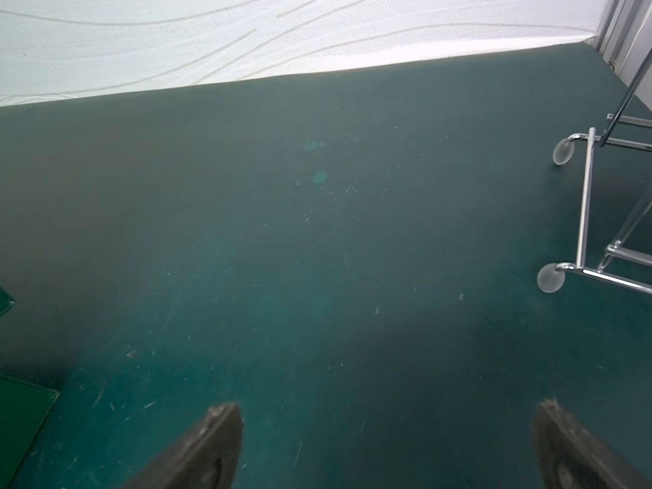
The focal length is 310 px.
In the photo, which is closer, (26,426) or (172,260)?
(26,426)

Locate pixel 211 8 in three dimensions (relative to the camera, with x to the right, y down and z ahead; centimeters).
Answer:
(-12.8, -25.3, 38.6)

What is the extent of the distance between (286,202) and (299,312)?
10.1cm

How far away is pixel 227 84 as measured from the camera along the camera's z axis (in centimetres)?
43.6

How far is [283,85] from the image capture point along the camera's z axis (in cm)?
40.9

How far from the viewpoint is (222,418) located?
0.094m

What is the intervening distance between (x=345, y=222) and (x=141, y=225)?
0.175m

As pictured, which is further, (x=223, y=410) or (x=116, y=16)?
(x=116, y=16)

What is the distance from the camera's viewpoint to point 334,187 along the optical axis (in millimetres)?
272

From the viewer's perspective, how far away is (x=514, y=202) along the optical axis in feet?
0.727

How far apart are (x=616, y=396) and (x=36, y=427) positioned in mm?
306

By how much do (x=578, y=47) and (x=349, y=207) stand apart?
37.8 centimetres

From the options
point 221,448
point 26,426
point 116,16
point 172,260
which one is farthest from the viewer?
point 116,16

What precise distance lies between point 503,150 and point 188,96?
388 mm

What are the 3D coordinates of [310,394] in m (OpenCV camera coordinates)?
(-0.007, 0.076, 0.171)

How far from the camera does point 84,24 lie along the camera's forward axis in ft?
1.350

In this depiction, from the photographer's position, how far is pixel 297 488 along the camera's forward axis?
0.480 feet

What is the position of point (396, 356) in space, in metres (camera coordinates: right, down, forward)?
(0.041, 0.060, 0.173)

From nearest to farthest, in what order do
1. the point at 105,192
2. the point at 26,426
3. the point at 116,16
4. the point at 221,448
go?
1. the point at 221,448
2. the point at 26,426
3. the point at 105,192
4. the point at 116,16

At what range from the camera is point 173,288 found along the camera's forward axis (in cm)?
23.9

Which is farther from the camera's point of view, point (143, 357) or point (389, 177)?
point (389, 177)

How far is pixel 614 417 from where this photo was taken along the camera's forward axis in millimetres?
129

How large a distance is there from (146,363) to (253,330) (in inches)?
2.55
